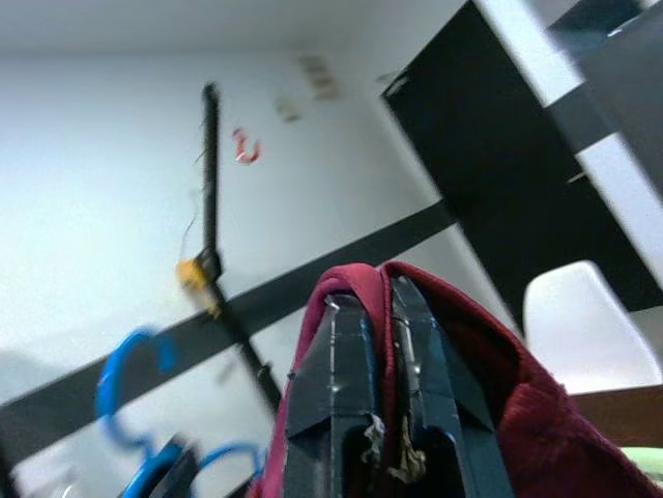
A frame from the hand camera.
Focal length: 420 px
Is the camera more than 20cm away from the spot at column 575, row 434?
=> no
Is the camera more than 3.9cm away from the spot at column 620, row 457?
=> yes
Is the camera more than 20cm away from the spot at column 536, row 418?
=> no
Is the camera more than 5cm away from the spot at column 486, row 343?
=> yes
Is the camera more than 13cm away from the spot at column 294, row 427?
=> no
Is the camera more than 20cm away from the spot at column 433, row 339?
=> no
